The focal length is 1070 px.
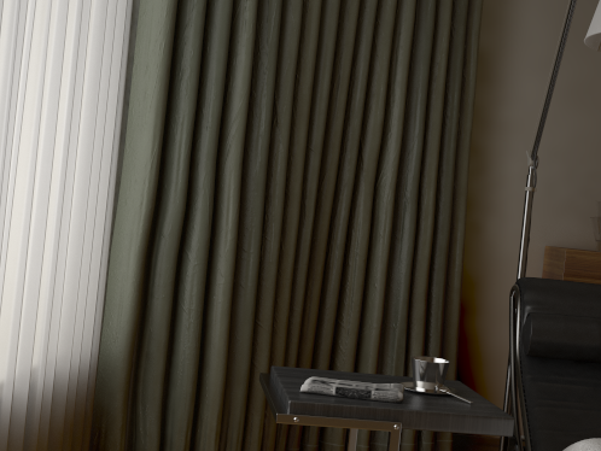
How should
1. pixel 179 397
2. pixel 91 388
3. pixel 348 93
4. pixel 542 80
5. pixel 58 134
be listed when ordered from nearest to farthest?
pixel 58 134 → pixel 91 388 → pixel 179 397 → pixel 348 93 → pixel 542 80

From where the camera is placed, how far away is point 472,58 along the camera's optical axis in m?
4.09

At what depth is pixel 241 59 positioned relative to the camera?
3296 millimetres

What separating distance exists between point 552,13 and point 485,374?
1.50 m

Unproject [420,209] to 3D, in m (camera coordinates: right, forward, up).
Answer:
(0.45, 3.96, 0.06)

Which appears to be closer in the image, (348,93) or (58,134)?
(58,134)

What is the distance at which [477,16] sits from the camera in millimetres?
4087

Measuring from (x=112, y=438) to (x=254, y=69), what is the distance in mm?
1206

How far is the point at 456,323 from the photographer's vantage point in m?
4.08

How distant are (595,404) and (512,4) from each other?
6.25ft

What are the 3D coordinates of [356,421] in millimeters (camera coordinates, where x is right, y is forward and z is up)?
(124, 2335, -429)

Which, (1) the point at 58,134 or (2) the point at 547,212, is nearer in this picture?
(1) the point at 58,134

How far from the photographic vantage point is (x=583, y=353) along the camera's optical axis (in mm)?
3121

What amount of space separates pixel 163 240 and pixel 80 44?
31.2 inches

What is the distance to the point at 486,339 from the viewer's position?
4323mm

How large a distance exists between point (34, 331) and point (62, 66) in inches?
23.2

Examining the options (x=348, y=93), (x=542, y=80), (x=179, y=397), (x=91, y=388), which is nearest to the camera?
(x=91, y=388)

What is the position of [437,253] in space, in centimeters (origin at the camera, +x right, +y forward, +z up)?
(52, 402, -11)

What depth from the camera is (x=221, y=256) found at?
10.8 ft

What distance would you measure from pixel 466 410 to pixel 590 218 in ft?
5.90

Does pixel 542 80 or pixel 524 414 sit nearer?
pixel 524 414

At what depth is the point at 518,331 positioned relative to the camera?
3292 millimetres

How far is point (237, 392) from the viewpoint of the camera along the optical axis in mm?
3376
